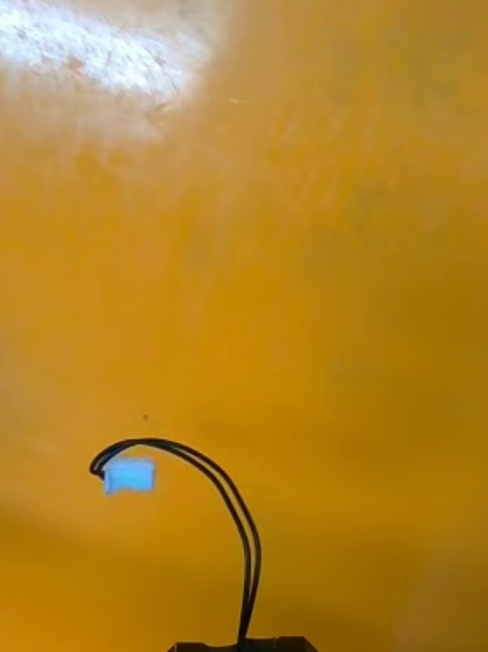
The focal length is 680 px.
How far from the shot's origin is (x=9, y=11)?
145mm

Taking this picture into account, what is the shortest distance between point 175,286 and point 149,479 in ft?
0.16

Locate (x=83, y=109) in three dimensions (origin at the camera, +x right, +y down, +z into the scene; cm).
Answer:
(-3.5, -4.7, 14.9)

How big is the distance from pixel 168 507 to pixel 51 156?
88 mm

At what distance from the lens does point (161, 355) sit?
0.16 metres

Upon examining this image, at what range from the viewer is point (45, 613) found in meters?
0.18

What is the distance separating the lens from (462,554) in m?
0.17

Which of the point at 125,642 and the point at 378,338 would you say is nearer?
the point at 378,338

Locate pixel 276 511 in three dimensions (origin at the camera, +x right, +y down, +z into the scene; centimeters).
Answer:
(0.8, 4.6, 16.7)

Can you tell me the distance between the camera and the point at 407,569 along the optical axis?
0.17 meters

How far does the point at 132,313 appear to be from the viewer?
0.16 metres

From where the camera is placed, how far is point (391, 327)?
15.5 centimetres

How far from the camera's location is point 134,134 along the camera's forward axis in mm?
150

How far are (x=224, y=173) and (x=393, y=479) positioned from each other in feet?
0.27

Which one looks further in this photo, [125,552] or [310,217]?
[125,552]

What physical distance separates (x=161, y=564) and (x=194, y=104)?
112 millimetres

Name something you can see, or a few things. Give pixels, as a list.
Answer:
- black cable (248, 559)
